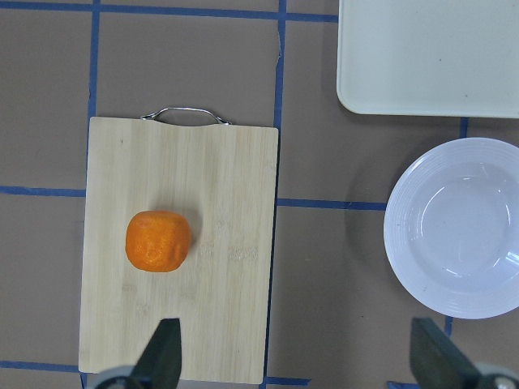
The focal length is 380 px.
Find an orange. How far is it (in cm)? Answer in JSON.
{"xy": [157, 234], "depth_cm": 41.9}
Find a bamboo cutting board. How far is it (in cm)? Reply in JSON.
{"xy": [208, 173], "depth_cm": 48.6}
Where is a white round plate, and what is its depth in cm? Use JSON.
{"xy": [451, 222], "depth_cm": 48.5}
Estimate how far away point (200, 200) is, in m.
0.487
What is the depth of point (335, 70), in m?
0.486
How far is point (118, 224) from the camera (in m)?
0.489
